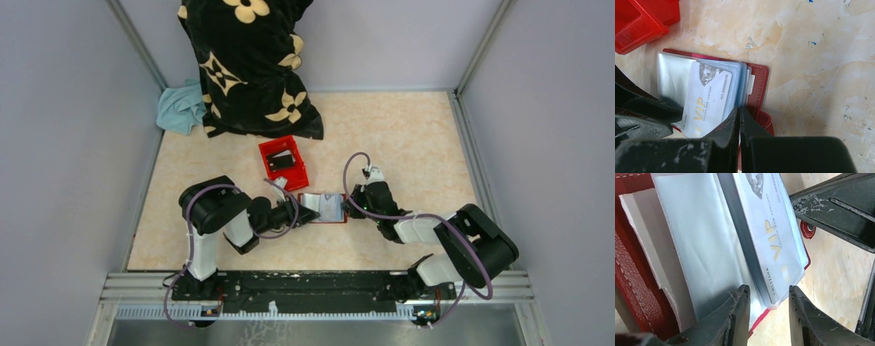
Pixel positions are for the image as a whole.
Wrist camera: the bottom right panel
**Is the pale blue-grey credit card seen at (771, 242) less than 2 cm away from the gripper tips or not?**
No.

